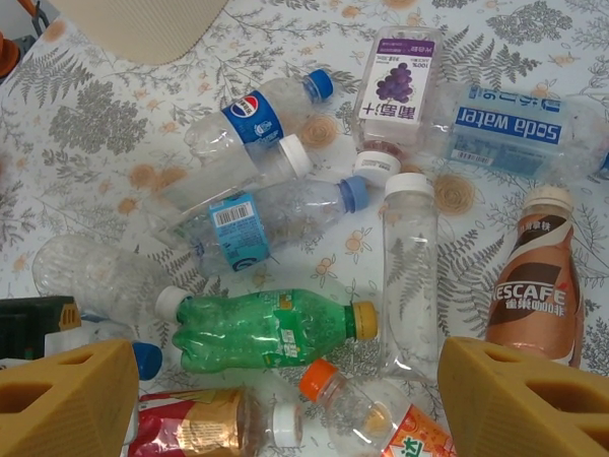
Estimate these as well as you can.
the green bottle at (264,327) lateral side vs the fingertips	left
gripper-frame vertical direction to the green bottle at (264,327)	down
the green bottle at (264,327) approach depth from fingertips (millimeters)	166
